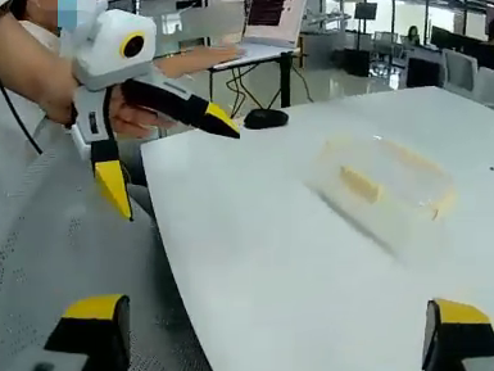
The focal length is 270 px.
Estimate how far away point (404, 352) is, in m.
0.18
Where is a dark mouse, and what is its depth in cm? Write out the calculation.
Position in the image: (268, 117)
Opposite edges: (244, 118), (288, 118)
Span in pixels = 288 - 244 = 44 px
Real span ≈ 9.9 cm
Distance = focal length · real span / span in pixels = 270 · 9.9 / 44 = 60.8 cm
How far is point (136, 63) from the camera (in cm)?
22.7
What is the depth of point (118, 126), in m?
0.28
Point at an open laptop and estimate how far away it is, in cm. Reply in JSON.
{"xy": [277, 9], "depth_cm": 74.9}
